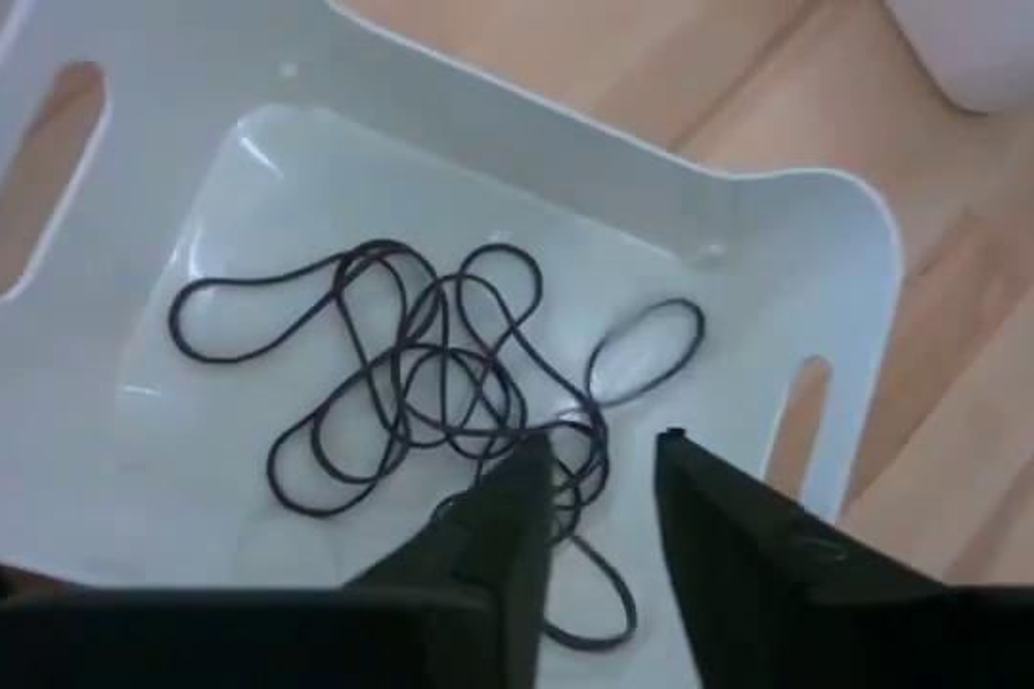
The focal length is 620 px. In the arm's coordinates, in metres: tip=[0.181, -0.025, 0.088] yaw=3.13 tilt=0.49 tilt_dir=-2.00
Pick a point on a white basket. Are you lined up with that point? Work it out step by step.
White basket: at (98, 439)
Spot straight below the gripper: (518, 436)
Error right in the image ≈ -0.123 m
Error up in the image ≈ 0.002 m
Image right, in the arm's axes = (cos(yaw), sin(yaw)) = (cos(3.13), sin(3.13)) = (-1.000, 0.012)
Image up, in the arm's axes = (-sin(yaw), cos(yaw)) = (-0.012, -1.000)
Move = error right · image right + error up · image up = -0.123 · (-1.000, 0.012) + 0.002 · (-0.012, -1.000) = (0.123, -0.003) m
New position = tip + move = (0.181, -0.025) + (0.123, -0.003) = (0.304, -0.028) m
Distance to move = √(0.123² + (-0.003)²) = 0.123 m
Lined up (within 0.02 m)? 0.123 ≥ 0.02, so no
